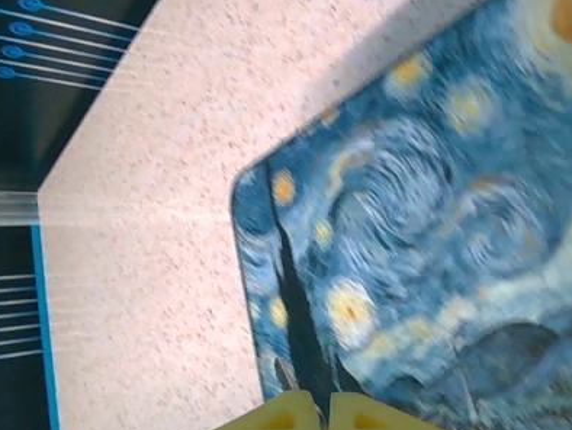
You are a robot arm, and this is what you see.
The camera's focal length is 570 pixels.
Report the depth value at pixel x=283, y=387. 8.4 inches
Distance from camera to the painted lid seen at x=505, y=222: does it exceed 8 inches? no
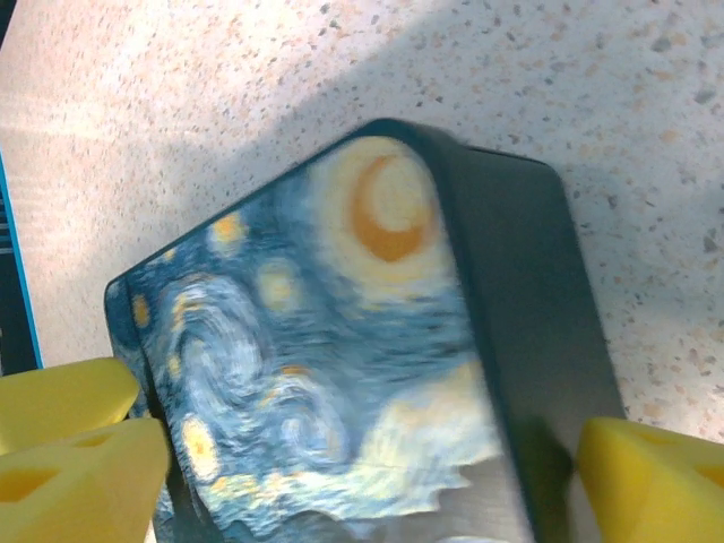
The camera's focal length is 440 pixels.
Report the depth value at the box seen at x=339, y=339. 3.8 inches
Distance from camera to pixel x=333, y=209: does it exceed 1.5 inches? yes
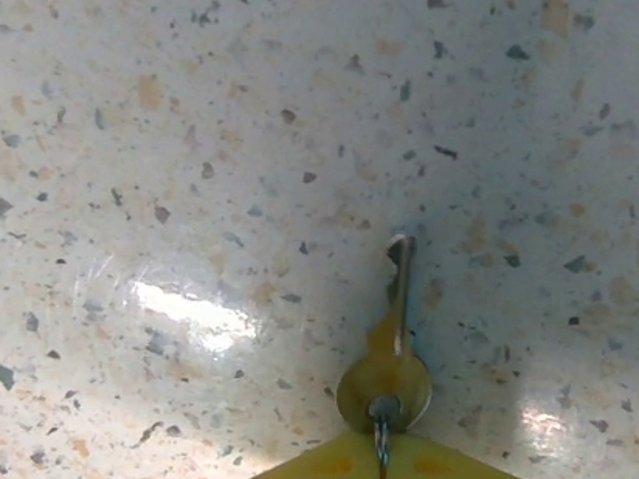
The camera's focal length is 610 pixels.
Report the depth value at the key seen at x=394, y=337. 3.4 inches
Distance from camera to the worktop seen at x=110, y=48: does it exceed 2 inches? yes
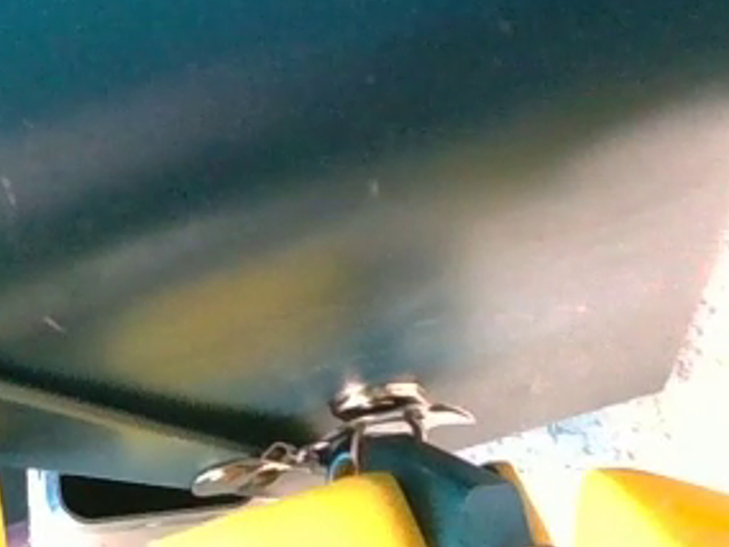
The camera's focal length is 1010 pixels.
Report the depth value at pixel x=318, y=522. 4.9 inches
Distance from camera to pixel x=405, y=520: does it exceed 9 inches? no
